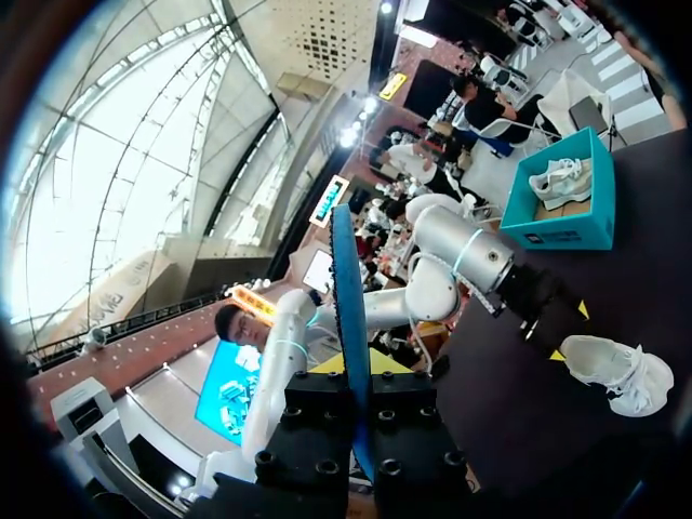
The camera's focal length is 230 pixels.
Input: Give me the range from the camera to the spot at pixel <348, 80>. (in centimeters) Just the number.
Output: 455.8
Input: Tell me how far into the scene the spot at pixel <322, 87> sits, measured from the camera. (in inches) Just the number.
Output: 181.4
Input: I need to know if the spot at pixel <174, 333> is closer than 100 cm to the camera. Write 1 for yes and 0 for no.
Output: 0
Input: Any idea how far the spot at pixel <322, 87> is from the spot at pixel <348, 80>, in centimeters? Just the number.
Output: 71.1
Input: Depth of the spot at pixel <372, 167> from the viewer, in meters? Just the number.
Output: 6.483
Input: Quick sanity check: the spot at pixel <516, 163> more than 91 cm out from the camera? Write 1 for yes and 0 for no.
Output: 1
